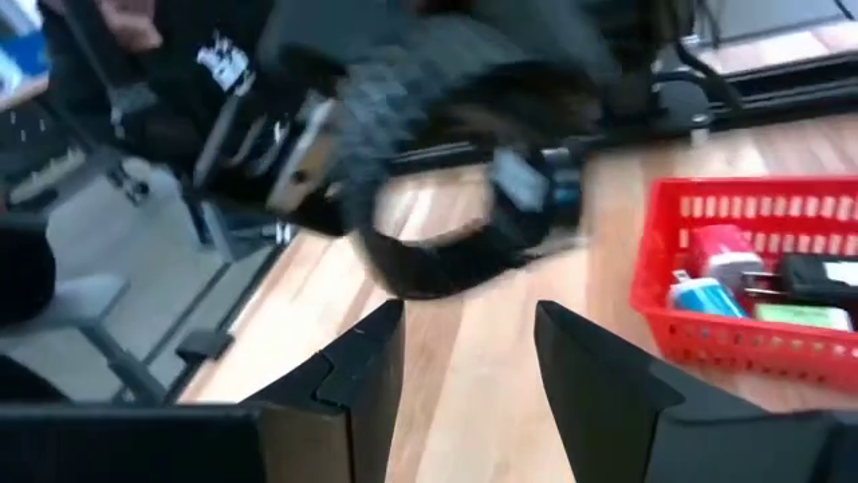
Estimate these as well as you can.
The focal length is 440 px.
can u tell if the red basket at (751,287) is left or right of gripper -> right
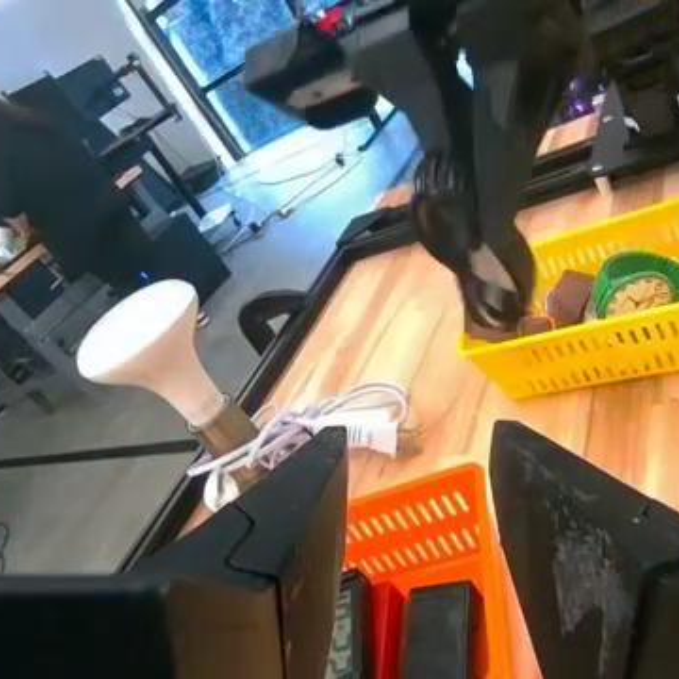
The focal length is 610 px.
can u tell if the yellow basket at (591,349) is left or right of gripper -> right
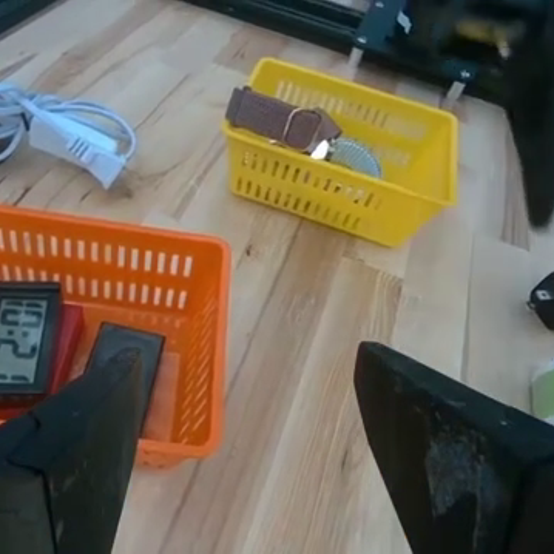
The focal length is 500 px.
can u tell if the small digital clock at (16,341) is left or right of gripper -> left
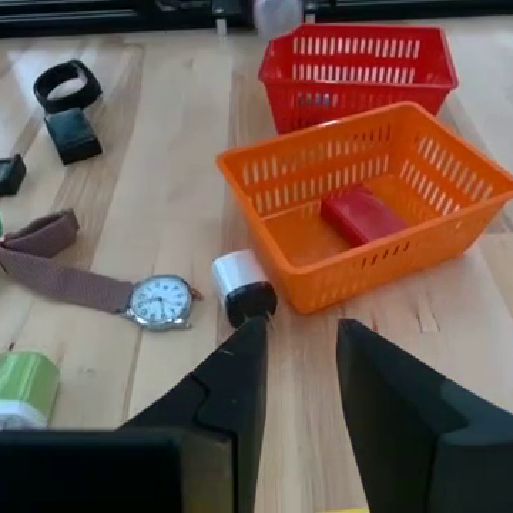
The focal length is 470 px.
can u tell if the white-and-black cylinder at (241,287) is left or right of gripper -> left
